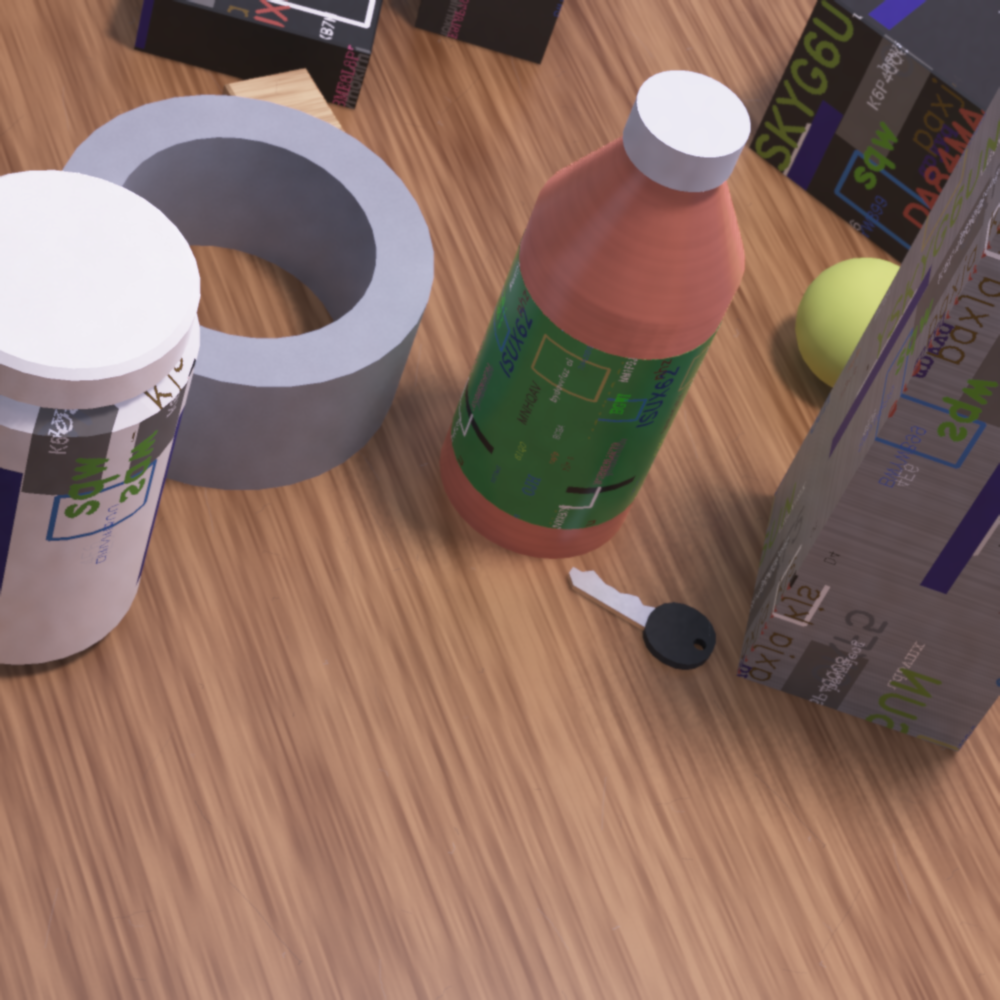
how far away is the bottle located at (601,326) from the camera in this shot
70.7 cm from the camera.
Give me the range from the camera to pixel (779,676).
Around 77.4 cm.
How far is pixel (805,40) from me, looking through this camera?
It's 87.2 cm away.
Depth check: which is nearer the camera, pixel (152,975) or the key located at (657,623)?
Pixel (152,975) is nearer.
